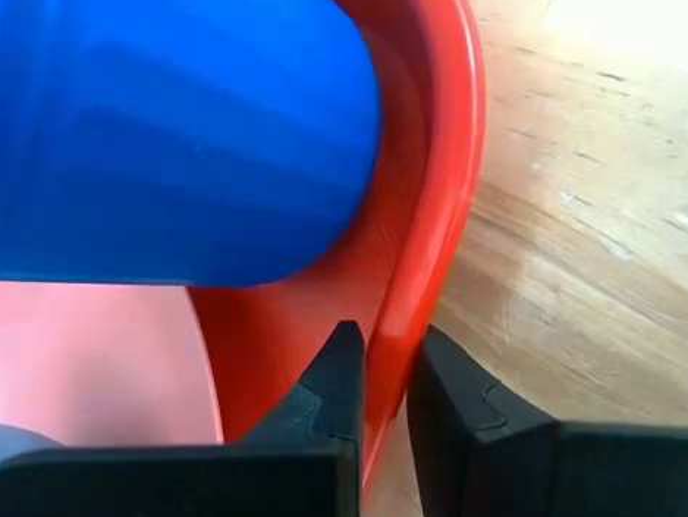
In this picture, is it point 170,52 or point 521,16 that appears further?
point 521,16

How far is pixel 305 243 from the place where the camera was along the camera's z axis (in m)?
0.11

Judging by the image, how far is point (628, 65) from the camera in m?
0.10

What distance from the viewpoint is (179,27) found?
71 mm

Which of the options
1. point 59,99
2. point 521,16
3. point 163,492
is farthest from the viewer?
point 521,16

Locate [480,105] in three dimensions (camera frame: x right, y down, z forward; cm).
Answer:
(2.6, -2.9, 9.2)

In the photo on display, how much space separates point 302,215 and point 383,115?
3.3cm

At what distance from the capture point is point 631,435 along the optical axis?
0.04m

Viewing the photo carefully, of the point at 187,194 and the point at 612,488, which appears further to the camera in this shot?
the point at 187,194

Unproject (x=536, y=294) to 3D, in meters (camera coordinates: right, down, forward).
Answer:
(0.040, 0.007, 0.101)

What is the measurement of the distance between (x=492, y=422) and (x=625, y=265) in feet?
0.16

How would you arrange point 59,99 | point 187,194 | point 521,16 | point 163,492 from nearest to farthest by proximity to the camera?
point 163,492, point 59,99, point 187,194, point 521,16

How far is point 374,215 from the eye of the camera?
0.12m

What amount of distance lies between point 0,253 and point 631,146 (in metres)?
0.11

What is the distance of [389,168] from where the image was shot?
116 millimetres

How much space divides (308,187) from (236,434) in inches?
2.96

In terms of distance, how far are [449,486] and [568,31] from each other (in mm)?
94

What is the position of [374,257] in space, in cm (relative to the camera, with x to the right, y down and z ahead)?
(0.7, 0.0, 11.7)

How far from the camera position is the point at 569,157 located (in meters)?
0.10

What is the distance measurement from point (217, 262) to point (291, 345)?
3.6 cm

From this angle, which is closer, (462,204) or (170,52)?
(170,52)

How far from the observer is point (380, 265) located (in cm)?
11.5

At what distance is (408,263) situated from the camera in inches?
3.63
